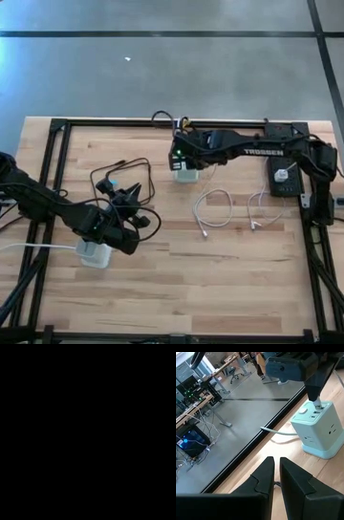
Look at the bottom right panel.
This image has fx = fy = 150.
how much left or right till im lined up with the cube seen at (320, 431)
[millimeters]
Right 90 mm.
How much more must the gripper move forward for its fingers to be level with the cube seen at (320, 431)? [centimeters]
15.6 cm.
